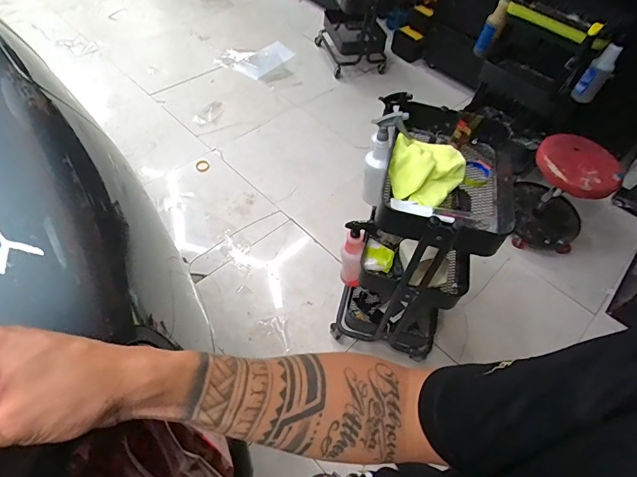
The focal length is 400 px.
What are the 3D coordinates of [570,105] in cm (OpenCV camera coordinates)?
(112.3, -59.5, 179.1)

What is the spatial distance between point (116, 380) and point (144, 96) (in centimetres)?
259.9

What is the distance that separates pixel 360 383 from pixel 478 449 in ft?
0.294

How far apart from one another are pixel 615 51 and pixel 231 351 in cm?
181.7

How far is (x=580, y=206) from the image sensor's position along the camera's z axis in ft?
6.248

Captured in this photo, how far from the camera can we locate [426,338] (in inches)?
55.27

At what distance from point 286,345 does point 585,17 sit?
1.762 metres

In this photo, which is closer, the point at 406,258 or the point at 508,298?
the point at 406,258

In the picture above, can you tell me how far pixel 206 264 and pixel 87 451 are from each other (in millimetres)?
1456

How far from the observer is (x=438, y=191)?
1033mm

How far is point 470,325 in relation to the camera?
1.631m

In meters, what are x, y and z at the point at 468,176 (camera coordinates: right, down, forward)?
(0.405, -0.168, 1.087)

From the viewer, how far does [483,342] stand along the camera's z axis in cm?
160.4

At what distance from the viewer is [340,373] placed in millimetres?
306

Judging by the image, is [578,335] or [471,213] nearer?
[471,213]

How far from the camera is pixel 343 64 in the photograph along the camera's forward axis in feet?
8.783

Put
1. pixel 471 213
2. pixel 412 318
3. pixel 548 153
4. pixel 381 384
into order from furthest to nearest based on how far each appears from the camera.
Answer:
pixel 548 153
pixel 412 318
pixel 471 213
pixel 381 384

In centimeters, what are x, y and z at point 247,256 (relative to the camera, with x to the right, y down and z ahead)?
(-32.4, 8.1, 183.3)

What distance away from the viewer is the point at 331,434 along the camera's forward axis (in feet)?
0.952

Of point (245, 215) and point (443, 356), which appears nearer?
point (443, 356)

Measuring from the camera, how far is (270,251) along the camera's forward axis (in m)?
1.839

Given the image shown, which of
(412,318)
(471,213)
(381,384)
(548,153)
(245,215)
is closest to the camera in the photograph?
(381,384)

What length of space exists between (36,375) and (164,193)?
6.218 feet
